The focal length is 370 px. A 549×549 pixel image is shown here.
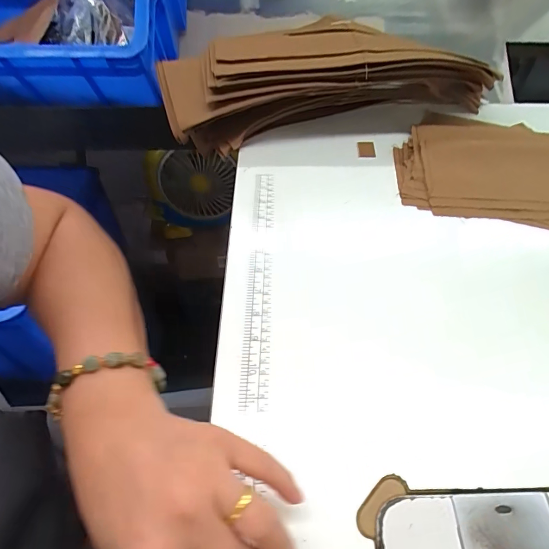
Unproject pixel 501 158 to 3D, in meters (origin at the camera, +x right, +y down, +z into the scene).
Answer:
(0.272, -0.136, 0.435)

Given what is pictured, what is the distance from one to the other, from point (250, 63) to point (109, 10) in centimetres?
27.7

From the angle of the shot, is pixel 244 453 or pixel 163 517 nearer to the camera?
pixel 163 517

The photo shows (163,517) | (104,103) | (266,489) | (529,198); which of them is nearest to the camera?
(163,517)

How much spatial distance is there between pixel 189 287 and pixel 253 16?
608 mm

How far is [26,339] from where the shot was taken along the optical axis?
0.549 metres

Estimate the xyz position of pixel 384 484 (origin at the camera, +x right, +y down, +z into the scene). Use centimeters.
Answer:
(7.6, 14.5, 23.4)

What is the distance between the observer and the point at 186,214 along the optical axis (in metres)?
0.925

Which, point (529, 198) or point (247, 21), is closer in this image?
point (529, 198)

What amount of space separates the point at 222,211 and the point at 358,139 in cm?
48.7

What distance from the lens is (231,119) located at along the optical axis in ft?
1.557

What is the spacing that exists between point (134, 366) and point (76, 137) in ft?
1.912

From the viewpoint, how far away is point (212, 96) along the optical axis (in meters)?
0.458

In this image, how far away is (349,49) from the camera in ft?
1.550

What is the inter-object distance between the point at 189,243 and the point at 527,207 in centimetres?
74.1

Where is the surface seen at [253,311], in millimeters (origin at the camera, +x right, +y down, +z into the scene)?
(-18, 35, 328)

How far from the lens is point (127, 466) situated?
0.191 m

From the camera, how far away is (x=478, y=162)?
1.417 ft

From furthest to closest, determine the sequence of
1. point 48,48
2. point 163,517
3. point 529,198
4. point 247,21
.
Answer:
1. point 247,21
2. point 48,48
3. point 529,198
4. point 163,517

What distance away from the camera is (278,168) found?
0.467 metres

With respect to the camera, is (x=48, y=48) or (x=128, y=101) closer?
(x=48, y=48)

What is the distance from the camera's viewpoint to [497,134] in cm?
46.8

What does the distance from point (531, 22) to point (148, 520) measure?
113.9 centimetres
